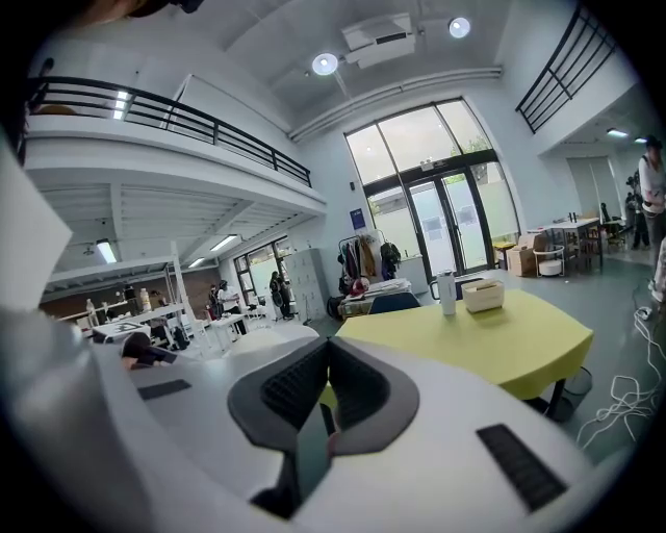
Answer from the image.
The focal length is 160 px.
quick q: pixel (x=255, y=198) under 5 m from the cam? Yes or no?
Yes

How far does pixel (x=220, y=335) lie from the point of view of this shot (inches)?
125.7 in

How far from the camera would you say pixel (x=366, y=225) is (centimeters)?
361.3 cm

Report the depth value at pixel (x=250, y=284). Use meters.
5.747 m

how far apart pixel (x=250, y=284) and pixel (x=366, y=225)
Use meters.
4.853 m

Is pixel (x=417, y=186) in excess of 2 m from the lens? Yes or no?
Yes

